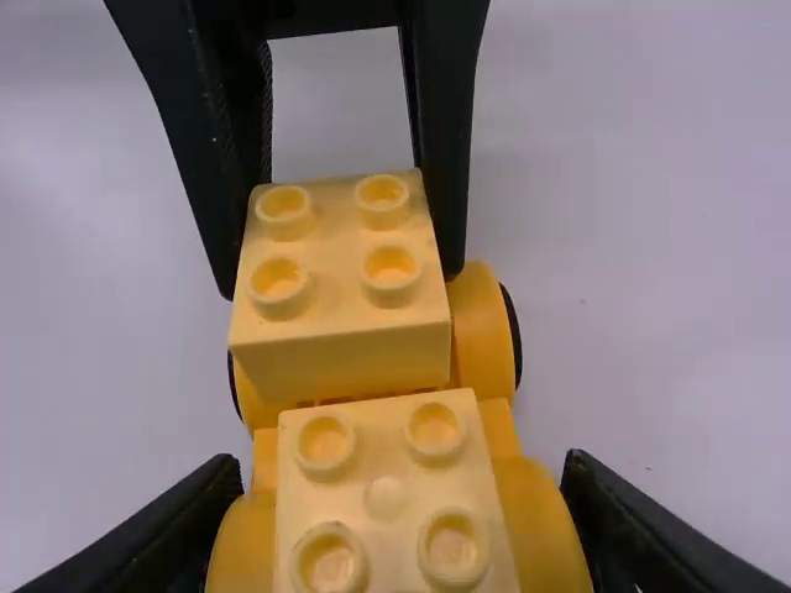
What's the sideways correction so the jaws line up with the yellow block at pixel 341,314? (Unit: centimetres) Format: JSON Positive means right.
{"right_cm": -0.9}

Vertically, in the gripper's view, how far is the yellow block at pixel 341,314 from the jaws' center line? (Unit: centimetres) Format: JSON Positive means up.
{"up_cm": 4.0}

